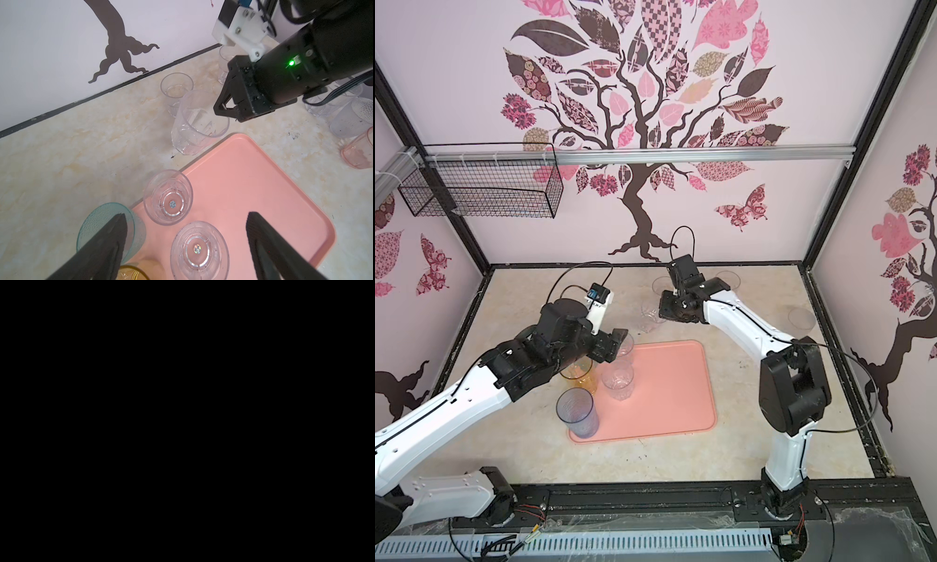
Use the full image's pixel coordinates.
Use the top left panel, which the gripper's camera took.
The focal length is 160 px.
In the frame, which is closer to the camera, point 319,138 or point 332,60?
point 332,60

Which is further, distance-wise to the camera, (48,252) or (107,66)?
(107,66)

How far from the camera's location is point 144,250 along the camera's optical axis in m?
0.310

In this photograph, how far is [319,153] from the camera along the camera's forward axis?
391 millimetres

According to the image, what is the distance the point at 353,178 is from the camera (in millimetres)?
363

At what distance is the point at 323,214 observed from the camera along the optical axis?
1.055 ft

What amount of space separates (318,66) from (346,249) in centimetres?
35.7

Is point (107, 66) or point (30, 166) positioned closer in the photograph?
point (30, 166)

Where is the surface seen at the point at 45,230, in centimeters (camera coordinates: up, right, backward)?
(-17.4, -29.1, -32.9)

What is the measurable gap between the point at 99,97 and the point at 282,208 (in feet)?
1.852

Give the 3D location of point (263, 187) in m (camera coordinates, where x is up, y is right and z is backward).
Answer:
(-0.098, 0.171, -0.355)

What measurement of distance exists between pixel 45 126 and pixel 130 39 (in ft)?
1.138

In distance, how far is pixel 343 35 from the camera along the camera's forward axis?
11.4 cm

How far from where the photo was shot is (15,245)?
318mm

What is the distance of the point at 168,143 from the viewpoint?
0.414 metres

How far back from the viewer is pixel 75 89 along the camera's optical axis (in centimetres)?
48.5

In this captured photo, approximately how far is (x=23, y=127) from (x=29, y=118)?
3.1 cm
